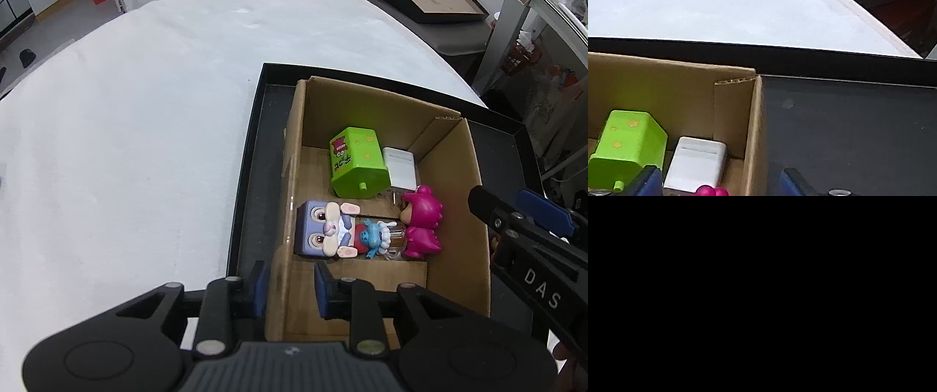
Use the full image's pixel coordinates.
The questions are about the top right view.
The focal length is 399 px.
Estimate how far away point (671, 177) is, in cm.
26.4
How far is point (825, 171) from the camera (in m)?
0.297
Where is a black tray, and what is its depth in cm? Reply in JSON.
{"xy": [867, 143], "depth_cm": 31.0}
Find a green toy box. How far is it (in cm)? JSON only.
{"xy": [625, 149], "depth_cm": 24.6}
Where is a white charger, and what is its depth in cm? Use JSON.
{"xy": [695, 163], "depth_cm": 27.3}
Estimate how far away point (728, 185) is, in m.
0.280
